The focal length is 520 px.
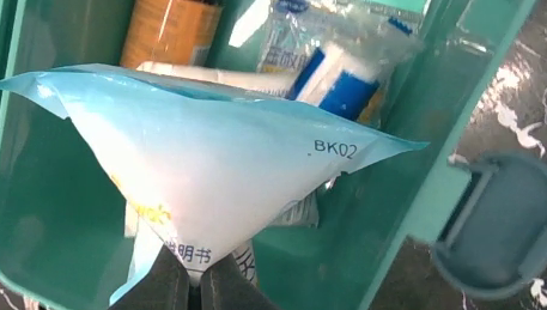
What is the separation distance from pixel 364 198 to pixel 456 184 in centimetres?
10.1

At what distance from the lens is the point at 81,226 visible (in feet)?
0.854

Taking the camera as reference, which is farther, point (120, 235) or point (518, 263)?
point (120, 235)

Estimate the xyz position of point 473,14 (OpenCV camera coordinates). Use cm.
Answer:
(8.2, -5.8, 23.0)

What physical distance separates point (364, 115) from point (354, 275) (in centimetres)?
7.8

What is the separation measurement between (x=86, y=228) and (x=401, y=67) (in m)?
0.182

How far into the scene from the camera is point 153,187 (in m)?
0.110

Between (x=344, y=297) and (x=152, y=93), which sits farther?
(x=344, y=297)

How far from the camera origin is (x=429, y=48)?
0.889 ft

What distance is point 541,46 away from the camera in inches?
10.79

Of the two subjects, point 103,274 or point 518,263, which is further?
point 103,274

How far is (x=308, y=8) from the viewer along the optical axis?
0.271 metres

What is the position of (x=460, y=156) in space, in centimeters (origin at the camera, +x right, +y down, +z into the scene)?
(9.9, 0.1, 29.4)

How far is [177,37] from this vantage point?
251 mm

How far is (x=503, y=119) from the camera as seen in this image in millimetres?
286

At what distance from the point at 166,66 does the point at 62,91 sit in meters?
0.127

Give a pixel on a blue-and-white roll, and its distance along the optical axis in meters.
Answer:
(336, 53), 0.229 meters

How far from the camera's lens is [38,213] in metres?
0.240
